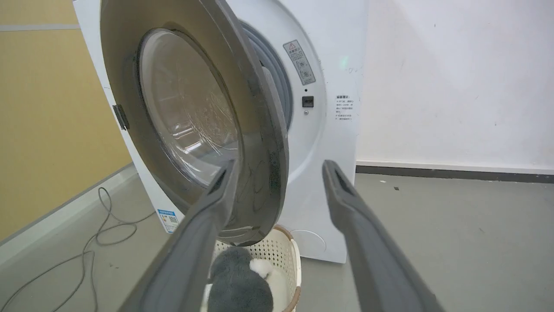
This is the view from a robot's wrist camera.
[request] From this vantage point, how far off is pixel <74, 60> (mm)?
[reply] ~895 millimetres.
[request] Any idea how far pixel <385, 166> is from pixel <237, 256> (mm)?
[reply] ~764 millimetres.
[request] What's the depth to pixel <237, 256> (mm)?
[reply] ~569 millimetres.
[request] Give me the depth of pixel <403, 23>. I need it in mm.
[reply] ~715 millimetres.
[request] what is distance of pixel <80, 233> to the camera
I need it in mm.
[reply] ~853 millimetres.
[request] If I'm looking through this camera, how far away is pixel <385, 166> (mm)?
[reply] ~973 millimetres.
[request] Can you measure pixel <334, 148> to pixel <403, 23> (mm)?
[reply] ~614 millimetres.
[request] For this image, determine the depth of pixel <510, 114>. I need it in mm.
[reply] ~765 millimetres.
